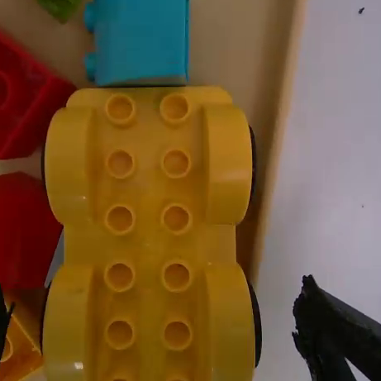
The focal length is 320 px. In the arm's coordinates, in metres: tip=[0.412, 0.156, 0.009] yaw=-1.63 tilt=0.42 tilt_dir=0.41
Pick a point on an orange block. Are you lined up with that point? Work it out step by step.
Orange block: at (22, 344)
Where the gripper would land: (148, 303)
Gap right in the picture ≈ -0.046 m
Gap up in the picture ≈ -0.021 m
Picture right, in the arm's axes = (cos(yaw), sin(yaw)) = (cos(-1.63), sin(-1.63)) = (-0.059, -0.998)
Picture up, in the arm's axes = (-sin(yaw), cos(yaw)) = (0.998, -0.059)
Move = gap right * picture right + gap up * picture up = -0.046 * (-0.059, -0.998) + (-0.021) * (0.998, -0.059) = (-0.018, 0.047) m
New position = tip + move = (0.412, 0.156) + (-0.018, 0.047) = (0.394, 0.203) m
Distance to move = sqrt((-0.018)^2 + 0.047^2) = 0.050 m
Lined up (within 0.02 m)? 0.050 >= 0.02, so no
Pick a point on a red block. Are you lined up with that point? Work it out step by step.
Red block: at (3, 227)
Where the gripper would land: (148, 303)
Gap right in the picture ≈ -0.043 m
Gap up in the picture ≈ 0.022 m
Picture right, in the arm's axes = (cos(yaw), sin(yaw)) = (cos(-1.63), sin(-1.63)) = (-0.059, -0.998)
Picture up, in the arm's axes = (-sin(yaw), cos(yaw)) = (0.998, -0.059)
Move = gap right * picture right + gap up * picture up = -0.043 * (-0.059, -0.998) + 0.022 * (0.998, -0.059) = (0.024, 0.042) m
New position = tip + move = (0.412, 0.156) + (0.024, 0.042) = (0.436, 0.198) m
Distance to move = sqrt(0.024^2 + 0.042^2) = 0.048 m
Lined up (within 0.02 m)? 0.048 >= 0.02, so no
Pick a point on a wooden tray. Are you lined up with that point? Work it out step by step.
Wooden tray: at (278, 142)
Where the gripper would land: (148, 303)
Gap right in the picture ≈ 0.039 m
Gap up in the picture ≈ 0.047 m
Picture right, in the arm's axes = (cos(yaw), sin(yaw)) = (cos(-1.63), sin(-1.63)) = (-0.059, -0.998)
Picture up, in the arm's axes = (-sin(yaw), cos(yaw)) = (0.998, -0.059)
Move = gap right * picture right + gap up * picture up = 0.039 * (-0.059, -0.998) + 0.047 * (0.998, -0.059) = (0.045, -0.042) m
New position = tip + move = (0.412, 0.156) + (0.045, -0.042) = (0.457, 0.114) m
Distance to move = sqrt(0.045^2 + (-0.042)^2) = 0.062 m
Lined up (within 0.02 m)? 0.062 >= 0.02, so no
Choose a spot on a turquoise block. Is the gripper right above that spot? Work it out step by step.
Turquoise block: at (138, 34)
Where the gripper would land: (148, 303)
Gap right in the picture ≈ -0.002 m
Gap up in the picture ≈ 0.076 m
Picture right, in the arm's axes = (cos(yaw), sin(yaw)) = (cos(-1.63), sin(-1.63)) = (-0.059, -0.998)
Picture up, in the arm's axes = (-sin(yaw), cos(yaw)) = (0.998, -0.059)
Move = gap right * picture right + gap up * picture up = -0.002 * (-0.059, -0.998) + 0.076 * (0.998, -0.059) = (0.076, -0.002) m
New position = tip + move = (0.412, 0.156) + (0.076, -0.002) = (0.488, 0.154) m
Distance to move = sqrt(0.076^2 + (-0.002)^2) = 0.076 m
Lined up (within 0.02 m)? 0.076 >= 0.02, so no
